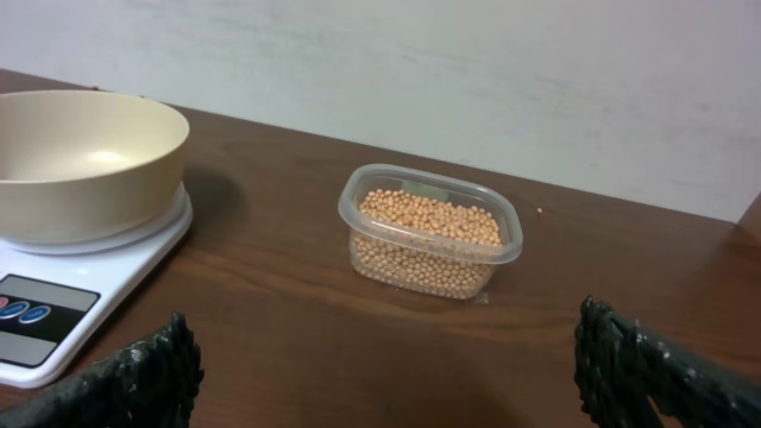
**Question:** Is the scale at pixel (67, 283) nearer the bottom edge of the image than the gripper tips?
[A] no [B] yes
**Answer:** A

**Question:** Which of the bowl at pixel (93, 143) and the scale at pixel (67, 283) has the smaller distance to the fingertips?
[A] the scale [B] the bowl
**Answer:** A

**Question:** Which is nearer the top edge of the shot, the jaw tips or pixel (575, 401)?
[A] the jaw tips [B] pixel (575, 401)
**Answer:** A

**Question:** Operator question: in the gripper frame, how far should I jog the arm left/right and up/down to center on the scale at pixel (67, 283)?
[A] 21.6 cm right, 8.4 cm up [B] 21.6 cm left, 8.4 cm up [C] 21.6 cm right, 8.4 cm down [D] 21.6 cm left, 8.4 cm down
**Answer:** D

